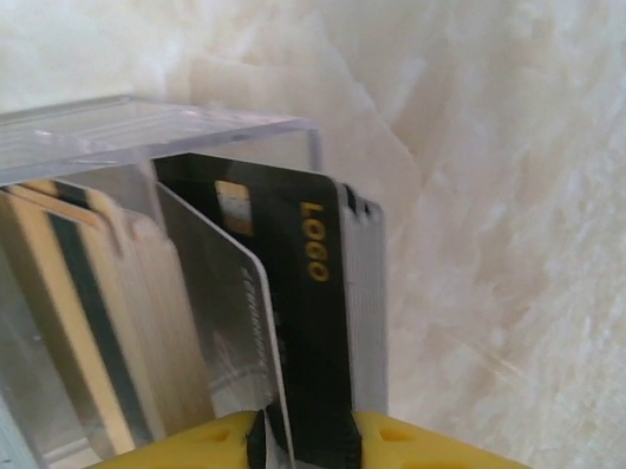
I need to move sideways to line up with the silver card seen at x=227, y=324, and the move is 1.6cm left.
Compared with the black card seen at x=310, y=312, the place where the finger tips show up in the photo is lower.
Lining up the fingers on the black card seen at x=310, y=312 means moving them 0.1cm right and 2.5cm up.
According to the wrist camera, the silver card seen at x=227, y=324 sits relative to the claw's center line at 1.9cm up.
